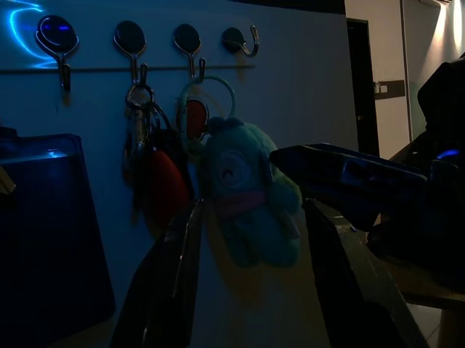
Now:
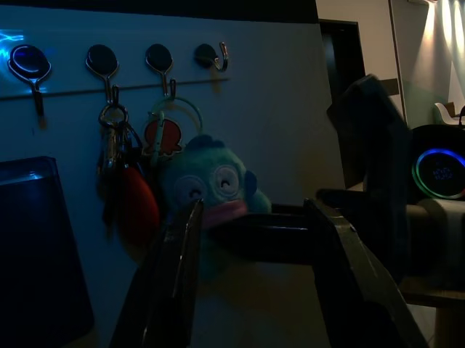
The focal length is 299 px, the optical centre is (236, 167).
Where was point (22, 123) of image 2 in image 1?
[47, 99]
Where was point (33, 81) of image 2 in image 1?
[60, 55]
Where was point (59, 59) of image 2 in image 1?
[86, 33]
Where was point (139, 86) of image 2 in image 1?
[166, 68]
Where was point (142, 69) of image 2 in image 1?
[170, 50]
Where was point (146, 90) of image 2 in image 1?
[172, 72]
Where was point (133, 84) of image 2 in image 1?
[160, 65]
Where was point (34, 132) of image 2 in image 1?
[59, 108]
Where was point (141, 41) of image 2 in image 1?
[169, 21]
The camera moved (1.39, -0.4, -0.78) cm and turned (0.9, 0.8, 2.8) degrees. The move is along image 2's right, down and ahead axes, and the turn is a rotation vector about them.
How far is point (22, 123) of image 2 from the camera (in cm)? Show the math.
Match in image 1: (47, 99)
Lens distortion: small
Corrected for the turn = (47, 99) rotated by (-0.9, -0.8, -2.8) degrees = (39, 113)
Shift in x = 39 - 22 = 17 px
Pixels from centre = 39 - 236 = -197 px
Depth = (focal length * move right - pixels from centre * move ahead) / shift = (299 * 1.39 - (-197) * (-0.78)) / 17 = (415.61 - 153.66) / 17 = 261.95 / 17 = 15.4 cm
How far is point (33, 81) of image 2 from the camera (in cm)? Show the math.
Match in image 1: (60, 55)
Lens distortion: small
Corrected for the turn = (60, 55) rotated by (-0.9, -0.8, -2.8) degrees = (50, 68)
Shift in x = 50 - 33 = 17 px
Pixels from centre = 50 - 236 = -186 px
Depth = (focal length * move right - pixels from centre * move ahead) / shift = (299 * 1.39 - (-186) * (-0.78)) / 17 = (415.61 - 145.08) / 17 = 270.53 / 17 = 15.9 cm
